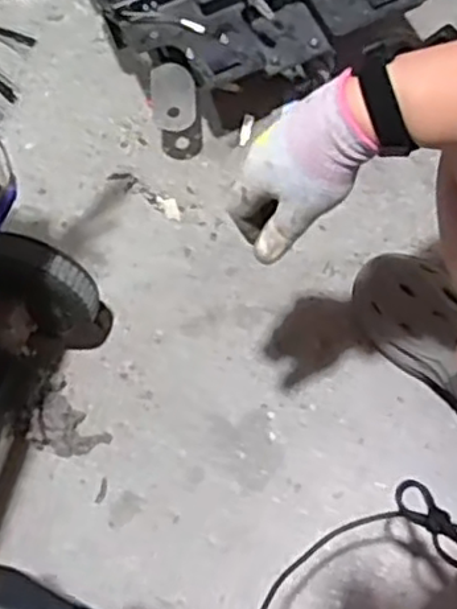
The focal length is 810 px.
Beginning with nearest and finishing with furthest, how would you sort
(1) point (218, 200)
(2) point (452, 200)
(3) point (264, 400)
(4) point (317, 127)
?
(4) point (317, 127) → (2) point (452, 200) → (3) point (264, 400) → (1) point (218, 200)

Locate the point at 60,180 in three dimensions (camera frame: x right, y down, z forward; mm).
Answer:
(-239, -177, 1156)

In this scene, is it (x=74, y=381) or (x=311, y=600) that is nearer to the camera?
(x=311, y=600)

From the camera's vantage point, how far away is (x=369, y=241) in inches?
41.25

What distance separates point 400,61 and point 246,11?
59.0 cm

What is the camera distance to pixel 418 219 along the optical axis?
1044 mm

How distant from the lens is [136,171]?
1.135m

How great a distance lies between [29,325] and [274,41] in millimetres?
490

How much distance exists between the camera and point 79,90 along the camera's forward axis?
3.938 ft

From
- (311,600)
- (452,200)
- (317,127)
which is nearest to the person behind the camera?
(317,127)

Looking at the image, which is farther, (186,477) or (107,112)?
(107,112)

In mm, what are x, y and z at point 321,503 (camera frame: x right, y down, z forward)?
(108, 227, 951)

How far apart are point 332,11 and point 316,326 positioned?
40.7cm

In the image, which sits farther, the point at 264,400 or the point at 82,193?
the point at 82,193

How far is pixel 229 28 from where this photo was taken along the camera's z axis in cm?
102.7

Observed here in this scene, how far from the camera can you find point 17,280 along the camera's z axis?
880 millimetres

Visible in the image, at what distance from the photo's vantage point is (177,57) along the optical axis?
1059 millimetres

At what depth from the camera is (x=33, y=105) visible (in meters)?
1.195

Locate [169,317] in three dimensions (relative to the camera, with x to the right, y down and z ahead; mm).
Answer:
(-75, 16, 1061)

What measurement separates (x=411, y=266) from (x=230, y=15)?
0.404 meters

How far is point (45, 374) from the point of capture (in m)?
1.014

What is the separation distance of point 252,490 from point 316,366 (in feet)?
0.544

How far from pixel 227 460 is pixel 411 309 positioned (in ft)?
0.917
